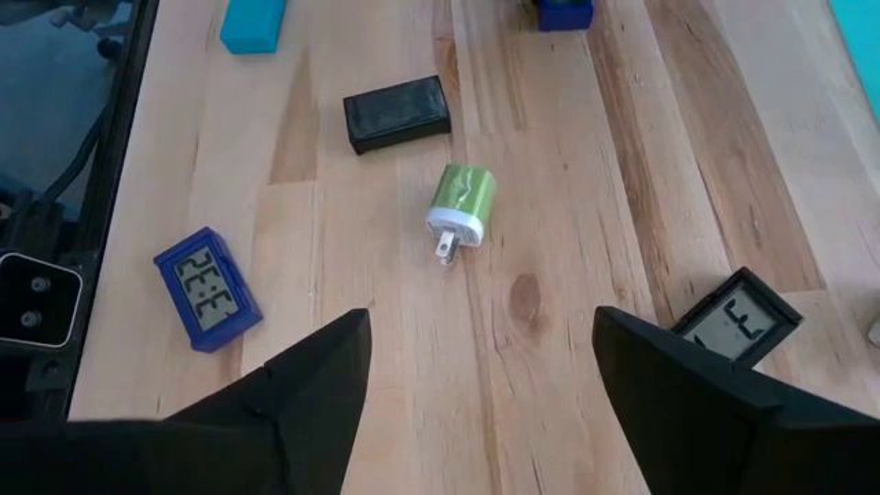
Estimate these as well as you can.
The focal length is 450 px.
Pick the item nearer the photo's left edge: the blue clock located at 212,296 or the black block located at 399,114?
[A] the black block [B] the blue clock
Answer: B
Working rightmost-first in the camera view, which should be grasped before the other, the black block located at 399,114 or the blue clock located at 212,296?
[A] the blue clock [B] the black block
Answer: B
